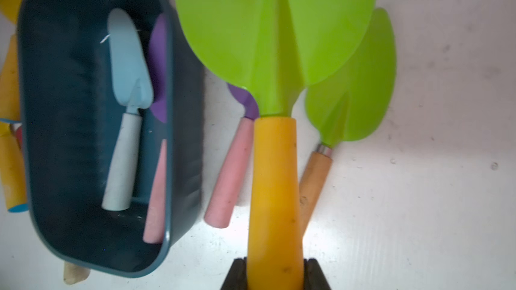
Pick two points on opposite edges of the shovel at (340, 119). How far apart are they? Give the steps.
Actual span ≈ 6.7 cm
Edges: (306, 96), (365, 137)
Apparent span = √((365 − 306)² + (137 − 96)²) = 72 px
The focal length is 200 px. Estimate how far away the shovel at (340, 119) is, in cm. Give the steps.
Distance = focal length × actual span / apparent span = 200 × 6.7 / 72 = 18.6 cm
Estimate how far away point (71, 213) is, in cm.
22.9
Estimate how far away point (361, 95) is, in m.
0.188
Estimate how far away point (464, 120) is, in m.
0.175
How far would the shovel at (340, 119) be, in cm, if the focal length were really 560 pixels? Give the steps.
Distance = focal length × actual span / apparent span = 560 × 6.7 / 72 = 52.1 cm
